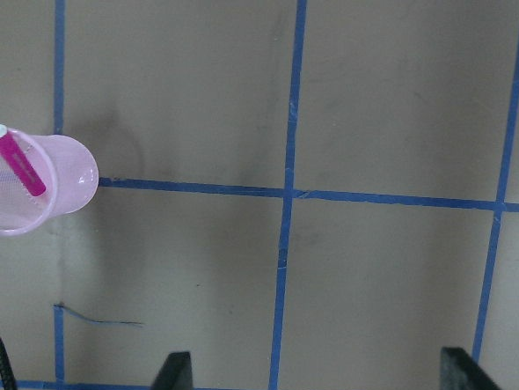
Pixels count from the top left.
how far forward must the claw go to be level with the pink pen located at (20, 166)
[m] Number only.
0.203

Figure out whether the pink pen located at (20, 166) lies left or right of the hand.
left

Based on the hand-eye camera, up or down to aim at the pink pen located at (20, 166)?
up

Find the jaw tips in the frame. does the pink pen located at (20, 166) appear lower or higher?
higher

